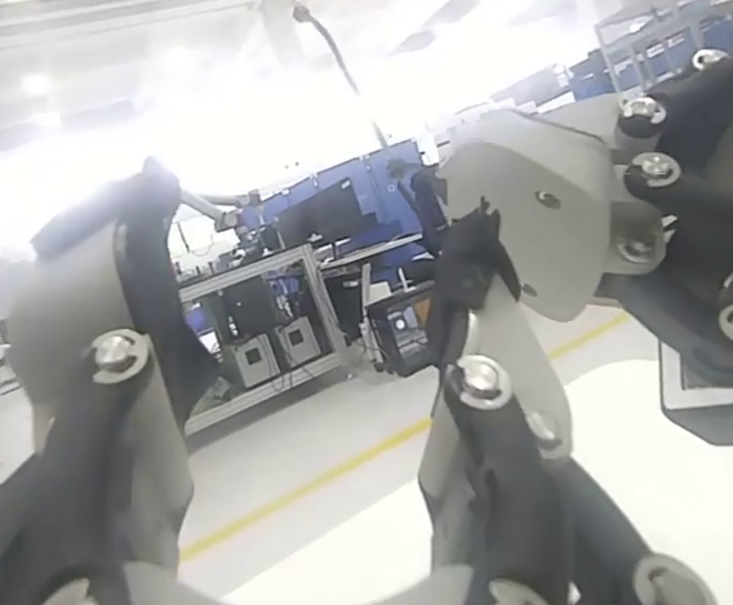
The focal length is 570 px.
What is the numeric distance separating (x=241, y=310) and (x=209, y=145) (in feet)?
15.18

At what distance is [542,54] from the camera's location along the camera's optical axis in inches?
289.71

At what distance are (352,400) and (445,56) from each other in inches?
236.56

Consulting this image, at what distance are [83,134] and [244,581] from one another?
7.49m

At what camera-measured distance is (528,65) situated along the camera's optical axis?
24.278 feet

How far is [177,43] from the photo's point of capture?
7449 millimetres

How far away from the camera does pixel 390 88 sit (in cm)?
787.2

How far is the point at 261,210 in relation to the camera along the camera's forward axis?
4.26 metres

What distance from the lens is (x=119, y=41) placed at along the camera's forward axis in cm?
707.0

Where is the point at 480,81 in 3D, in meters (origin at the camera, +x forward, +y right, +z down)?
(7.570, 1.470, -2.999)

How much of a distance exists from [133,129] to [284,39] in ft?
8.30

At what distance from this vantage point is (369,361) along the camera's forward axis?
3.84 m

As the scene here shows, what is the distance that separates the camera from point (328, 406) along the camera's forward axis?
3.36 metres

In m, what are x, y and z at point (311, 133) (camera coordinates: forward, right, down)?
(7.661, -0.799, -2.388)

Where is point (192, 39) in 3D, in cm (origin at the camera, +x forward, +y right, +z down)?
(749.8, -247.8, -375.5)

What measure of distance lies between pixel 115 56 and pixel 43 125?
1.42 metres

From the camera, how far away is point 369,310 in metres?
3.51
